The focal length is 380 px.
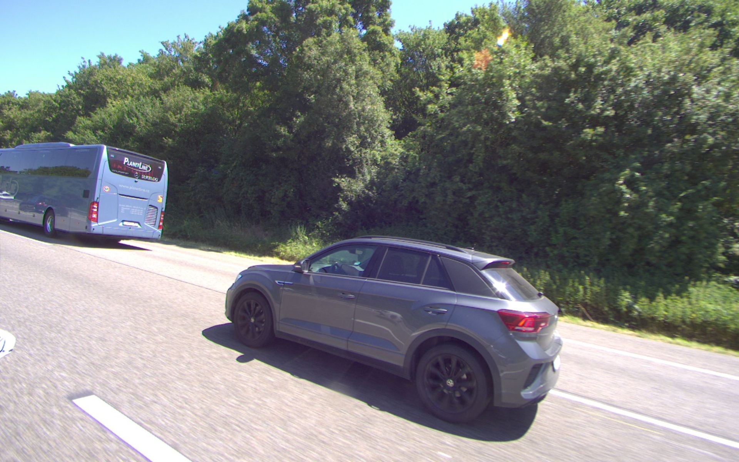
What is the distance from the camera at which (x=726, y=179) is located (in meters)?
12.7

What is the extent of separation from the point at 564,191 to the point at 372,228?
27.8 ft

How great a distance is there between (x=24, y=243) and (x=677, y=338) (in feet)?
64.8

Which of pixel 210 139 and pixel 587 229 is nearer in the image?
pixel 587 229

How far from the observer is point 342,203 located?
2157cm

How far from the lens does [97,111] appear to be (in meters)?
34.7

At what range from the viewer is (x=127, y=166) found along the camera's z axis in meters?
12.4

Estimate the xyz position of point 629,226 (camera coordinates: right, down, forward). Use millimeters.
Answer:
(8753, -471, 12870)

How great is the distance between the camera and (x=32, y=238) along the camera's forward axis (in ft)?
44.3

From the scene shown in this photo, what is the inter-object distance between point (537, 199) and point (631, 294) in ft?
17.3

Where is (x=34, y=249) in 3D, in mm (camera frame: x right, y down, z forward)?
(-9529, 225, 10744)

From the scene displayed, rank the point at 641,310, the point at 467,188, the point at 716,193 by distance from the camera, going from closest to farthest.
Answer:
the point at 641,310 < the point at 716,193 < the point at 467,188

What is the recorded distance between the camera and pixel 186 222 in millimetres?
24772

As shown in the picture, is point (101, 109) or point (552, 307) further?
point (101, 109)

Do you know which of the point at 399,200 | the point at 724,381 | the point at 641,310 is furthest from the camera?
the point at 399,200

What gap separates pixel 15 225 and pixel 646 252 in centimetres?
2658

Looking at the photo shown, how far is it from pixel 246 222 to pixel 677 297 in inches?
845

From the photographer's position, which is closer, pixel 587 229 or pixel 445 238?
pixel 587 229

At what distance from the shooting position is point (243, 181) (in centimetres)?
2416

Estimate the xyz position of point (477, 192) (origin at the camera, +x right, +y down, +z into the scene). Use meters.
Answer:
(4.58, -2.03, 16.44)

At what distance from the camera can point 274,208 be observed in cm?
2243

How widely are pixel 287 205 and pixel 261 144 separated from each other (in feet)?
13.8

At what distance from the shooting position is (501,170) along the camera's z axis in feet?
56.3
